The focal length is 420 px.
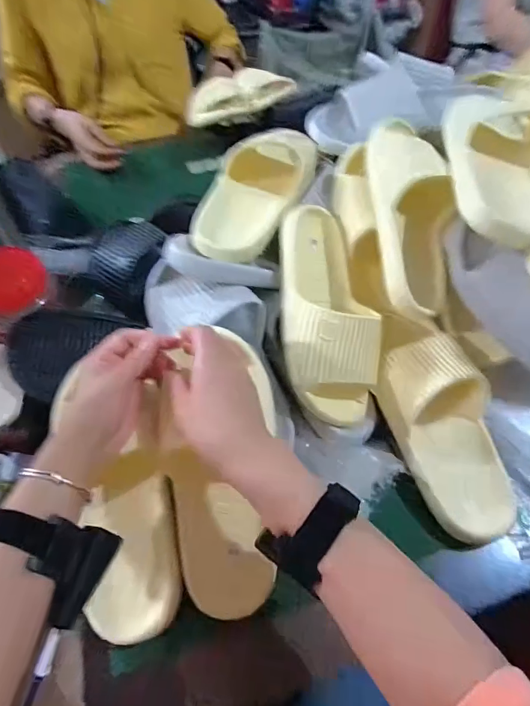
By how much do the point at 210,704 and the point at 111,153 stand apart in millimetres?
867

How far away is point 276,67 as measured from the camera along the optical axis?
1.274 m

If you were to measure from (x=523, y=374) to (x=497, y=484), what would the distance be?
0.437ft

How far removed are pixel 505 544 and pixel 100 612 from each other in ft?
1.278

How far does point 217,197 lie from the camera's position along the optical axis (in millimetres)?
490

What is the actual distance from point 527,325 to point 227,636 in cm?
43.4

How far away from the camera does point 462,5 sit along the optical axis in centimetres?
121.5

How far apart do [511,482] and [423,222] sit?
11.43 inches

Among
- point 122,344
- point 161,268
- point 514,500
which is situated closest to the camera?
point 122,344

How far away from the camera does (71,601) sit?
30.5 cm

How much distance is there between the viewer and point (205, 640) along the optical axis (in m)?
0.378

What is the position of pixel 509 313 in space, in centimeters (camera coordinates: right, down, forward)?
(26.7, -4.4, 45.5)

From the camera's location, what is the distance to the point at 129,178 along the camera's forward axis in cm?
82.9

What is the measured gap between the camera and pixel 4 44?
854 millimetres

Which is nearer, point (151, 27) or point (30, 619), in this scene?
point (30, 619)

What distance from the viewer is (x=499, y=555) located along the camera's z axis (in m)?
0.416

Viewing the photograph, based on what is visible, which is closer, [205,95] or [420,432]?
[420,432]

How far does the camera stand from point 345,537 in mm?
264

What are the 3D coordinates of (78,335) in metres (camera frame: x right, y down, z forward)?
(-0.235, -0.022, 0.524)

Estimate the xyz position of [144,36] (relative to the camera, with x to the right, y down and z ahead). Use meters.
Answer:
(-0.262, -0.689, 0.905)

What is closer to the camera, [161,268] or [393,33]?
[161,268]

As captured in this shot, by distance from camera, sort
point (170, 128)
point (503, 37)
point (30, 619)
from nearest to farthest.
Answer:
1. point (30, 619)
2. point (170, 128)
3. point (503, 37)

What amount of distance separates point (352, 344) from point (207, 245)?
0.192 meters
